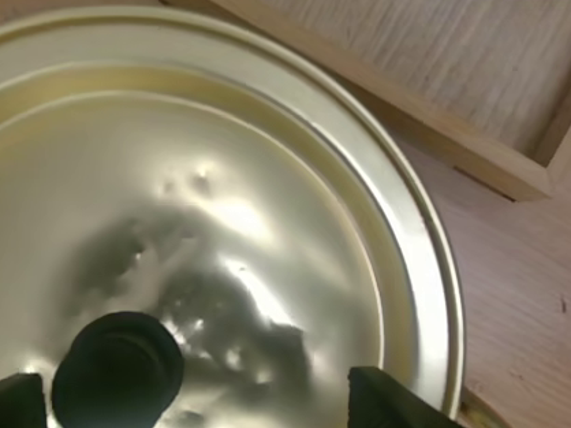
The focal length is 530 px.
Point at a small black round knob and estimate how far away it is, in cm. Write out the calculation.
Pixel: (116, 380)
Edges: (72, 346), (161, 413)
Size in pixels = sqrt((161 - 72)^2 + (413 - 346)^2) = 111 px
Actual size: about 2.3 cm
Depth = focal length * actual size / size in pixels = 530 * 2.3 / 111 = 11.0 cm
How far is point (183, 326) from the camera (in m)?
0.132
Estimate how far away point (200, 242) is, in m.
0.133
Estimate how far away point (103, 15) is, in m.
0.123
